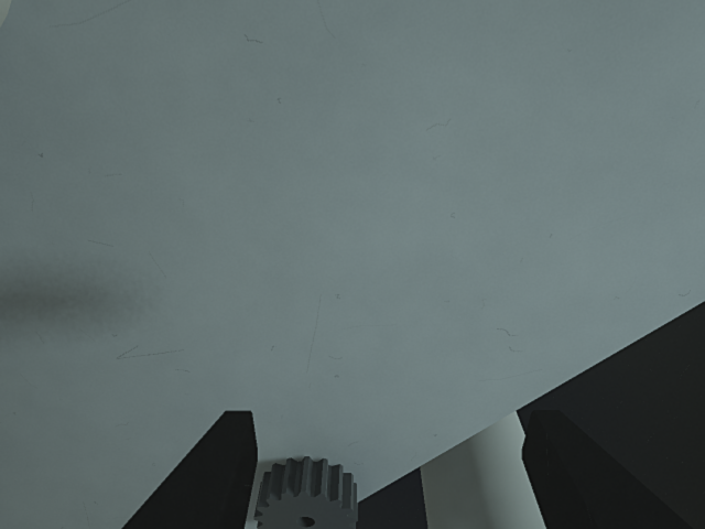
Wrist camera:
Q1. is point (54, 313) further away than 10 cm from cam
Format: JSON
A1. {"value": true}

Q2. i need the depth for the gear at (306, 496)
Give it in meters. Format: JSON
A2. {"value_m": 0.22}

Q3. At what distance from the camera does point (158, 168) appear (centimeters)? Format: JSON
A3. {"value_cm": 15}

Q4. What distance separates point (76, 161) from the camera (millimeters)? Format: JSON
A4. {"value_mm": 151}

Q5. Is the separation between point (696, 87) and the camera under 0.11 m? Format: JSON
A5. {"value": false}

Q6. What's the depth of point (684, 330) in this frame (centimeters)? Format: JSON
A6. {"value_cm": 108}

